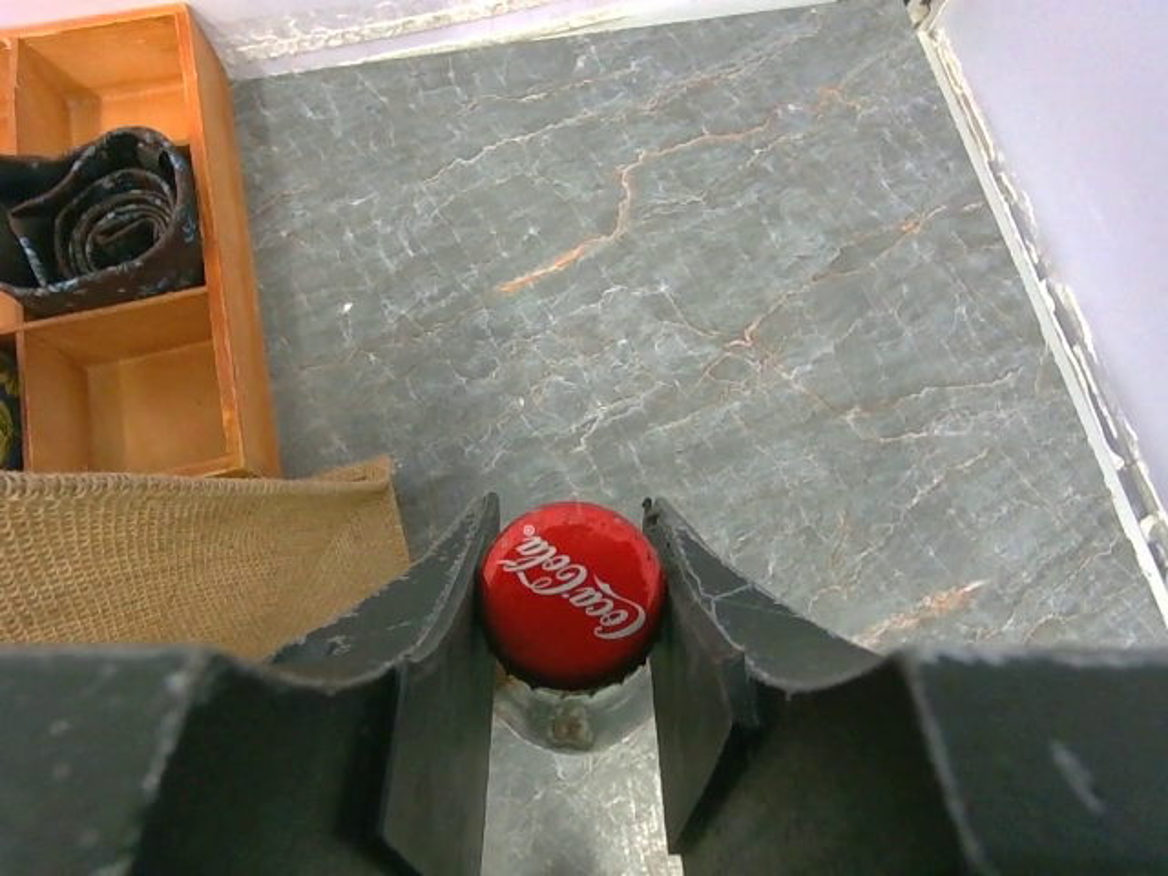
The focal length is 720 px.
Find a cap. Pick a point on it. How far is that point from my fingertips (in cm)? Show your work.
Where the fingertips would meet: at (575, 521), depth: about 14.9 cm
Cap: at (573, 579), depth: about 10.1 cm
Forward = object depth - fingertip depth = 10.1 - 14.9 = -4.8 cm
Right of the fingertips: about 0.0 cm
Down from the fingertips: about 0.3 cm
Distance = sqrt(forward^2 + right^2 + down^2) = sqrt((-4.8)^2 + 0.0^2 + 0.3^2) = 4.8 cm
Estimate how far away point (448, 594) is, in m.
0.10
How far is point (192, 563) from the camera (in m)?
0.19
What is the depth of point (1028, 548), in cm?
35.3
